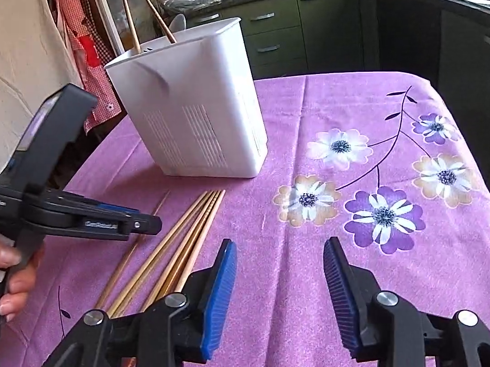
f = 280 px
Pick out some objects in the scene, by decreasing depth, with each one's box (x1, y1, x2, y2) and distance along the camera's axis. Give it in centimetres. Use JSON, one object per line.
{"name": "white plastic container", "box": [105, 18, 267, 178], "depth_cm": 24.0}
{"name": "wooden chopstick", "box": [106, 192, 209, 318], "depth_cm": 21.6}

